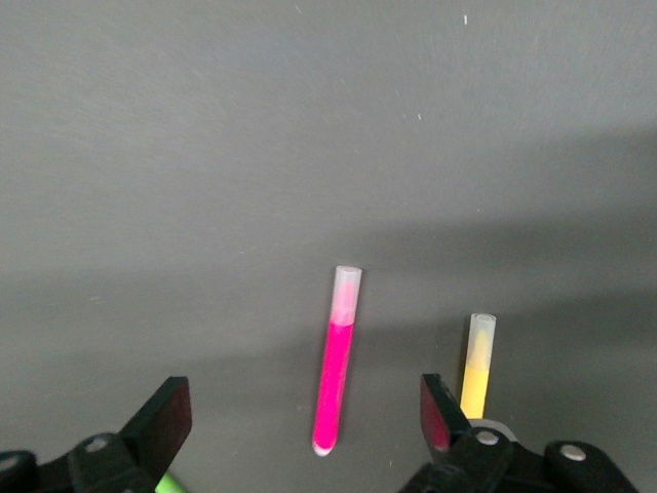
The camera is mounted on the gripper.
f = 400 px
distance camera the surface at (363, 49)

About 22.9 cm.

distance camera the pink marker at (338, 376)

About 26.5 cm.

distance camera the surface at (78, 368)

About 27.3 cm.

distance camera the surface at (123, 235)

About 25.3 cm.

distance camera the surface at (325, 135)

About 24.0 cm.

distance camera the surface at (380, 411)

About 28.0 cm.

